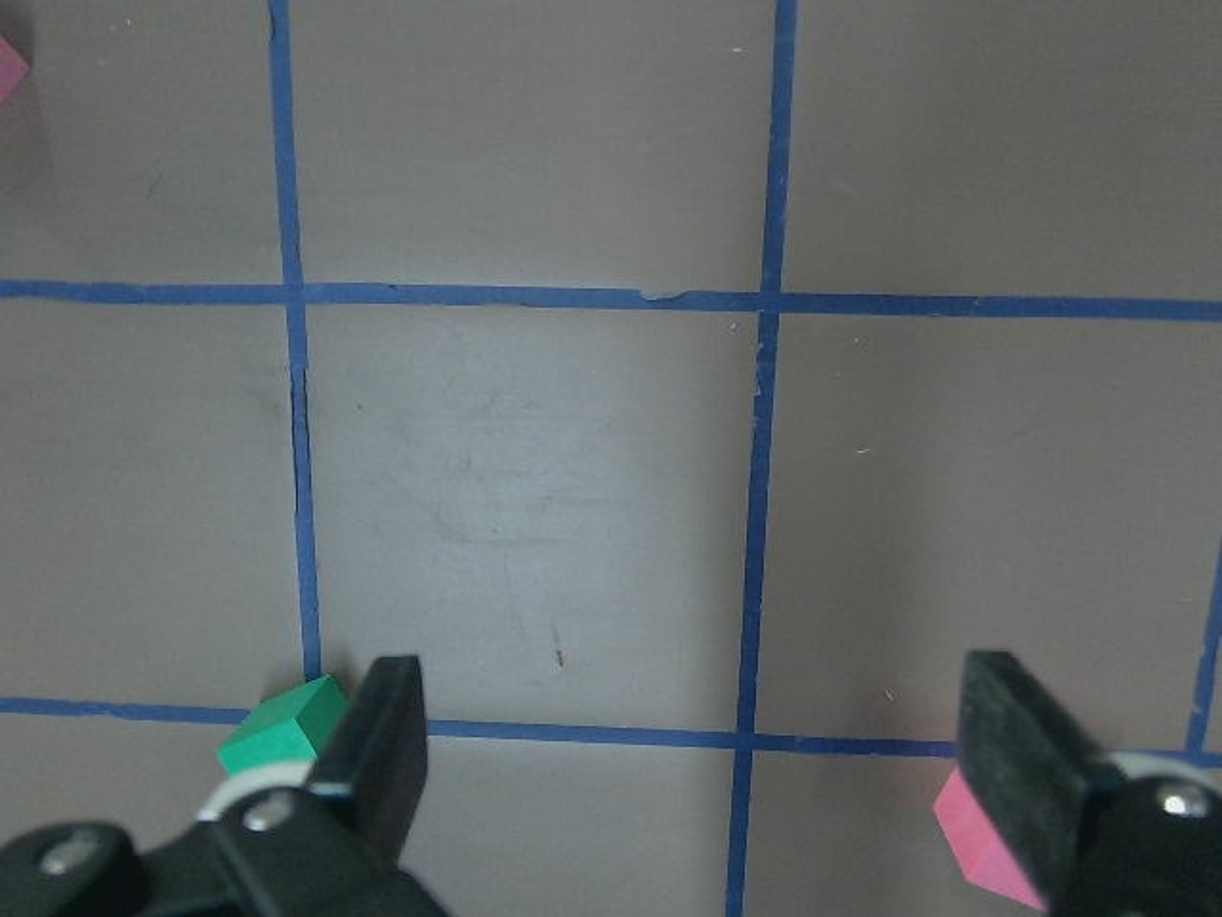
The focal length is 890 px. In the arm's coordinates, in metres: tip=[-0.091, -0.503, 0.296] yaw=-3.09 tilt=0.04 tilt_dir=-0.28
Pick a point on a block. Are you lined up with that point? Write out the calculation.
Block: pixel (291, 726)
Where the gripper would land: (686, 418)
Gap right in the picture ≈ -0.201 m
Gap up in the picture ≈ -0.150 m
Picture right, in the arm's axes = (cos(yaw), sin(yaw)) = (cos(-3.09), sin(-3.09)) = (-0.999, -0.052)
Picture up, in the arm's axes = (-sin(yaw), cos(yaw)) = (0.052, -0.999)
Move = gap right · picture right + gap up · picture up = -0.201 · (-0.999, -0.052) + (-0.150) · (0.052, -0.999) = (0.193, 0.160) m
New position = tip + move = (-0.091, -0.503) + (0.193, 0.160) = (0.102, -0.343) m
Distance to move = √(0.193² + 0.160²) = 0.251 m
Lined up (within 0.02 m)? 0.251 ≥ 0.02, so no
